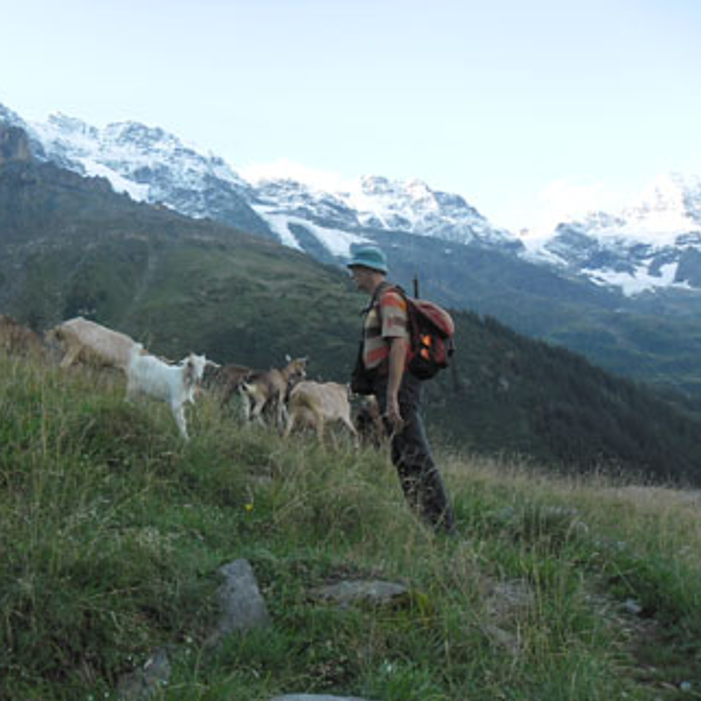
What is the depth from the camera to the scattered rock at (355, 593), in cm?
320.0
